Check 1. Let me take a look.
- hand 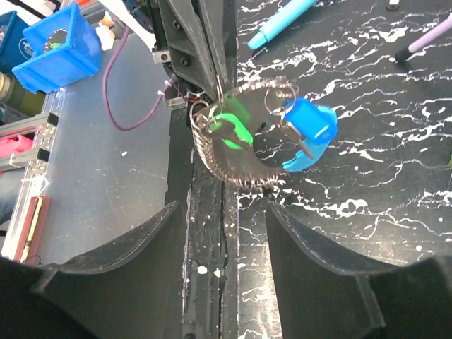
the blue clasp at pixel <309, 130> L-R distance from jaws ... 6.4cm right.
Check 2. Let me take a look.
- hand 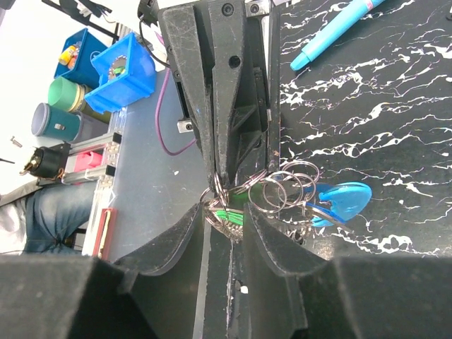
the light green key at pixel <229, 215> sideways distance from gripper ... 0.4cm right.
